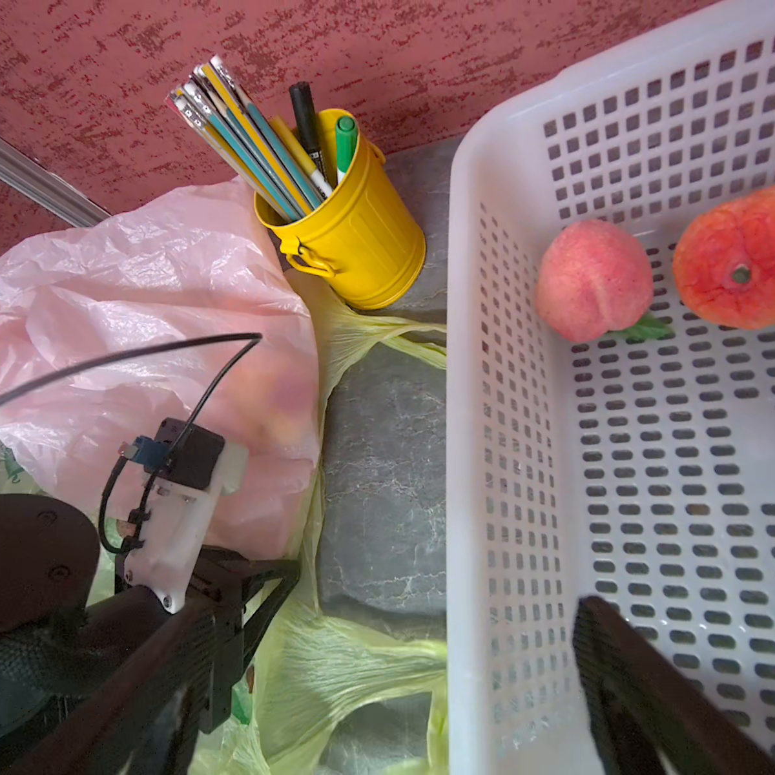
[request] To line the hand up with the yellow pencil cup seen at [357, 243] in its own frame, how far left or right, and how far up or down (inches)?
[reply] left: 0.9, up: 1.1
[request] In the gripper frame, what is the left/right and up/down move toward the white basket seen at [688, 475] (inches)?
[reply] right: 6.5, down: 2.5
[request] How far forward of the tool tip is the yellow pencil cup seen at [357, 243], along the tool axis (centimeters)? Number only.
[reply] 26.4
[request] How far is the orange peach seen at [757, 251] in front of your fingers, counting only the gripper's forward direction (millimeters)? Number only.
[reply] 144
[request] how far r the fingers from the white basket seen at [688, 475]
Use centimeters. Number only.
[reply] 21.9
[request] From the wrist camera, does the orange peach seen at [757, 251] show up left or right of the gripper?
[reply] right
